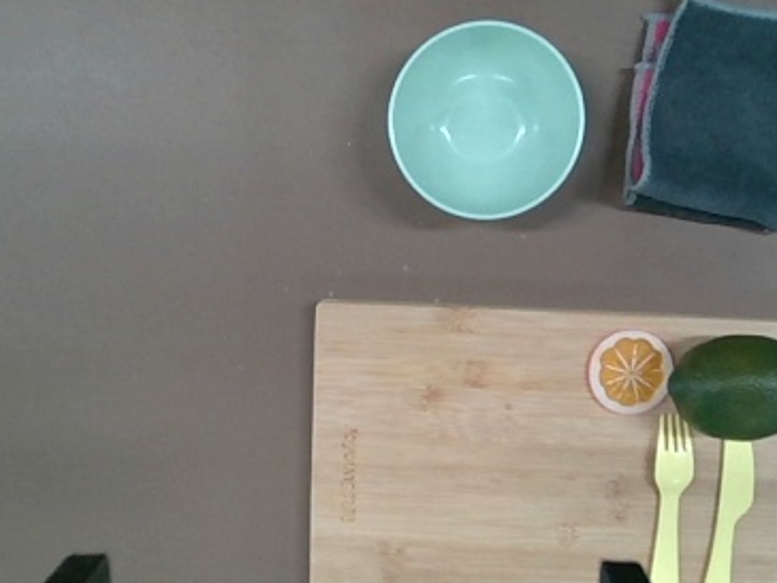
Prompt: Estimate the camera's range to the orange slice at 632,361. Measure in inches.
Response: 21.9 in.

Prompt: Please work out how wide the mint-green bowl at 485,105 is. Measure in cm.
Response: 12.2 cm.

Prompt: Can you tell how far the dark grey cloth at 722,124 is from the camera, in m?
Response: 0.534 m.

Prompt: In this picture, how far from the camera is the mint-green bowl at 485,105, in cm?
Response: 54.6 cm.

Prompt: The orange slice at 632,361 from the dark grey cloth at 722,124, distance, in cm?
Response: 16.6 cm.

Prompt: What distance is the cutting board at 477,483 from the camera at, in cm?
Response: 57.4 cm.

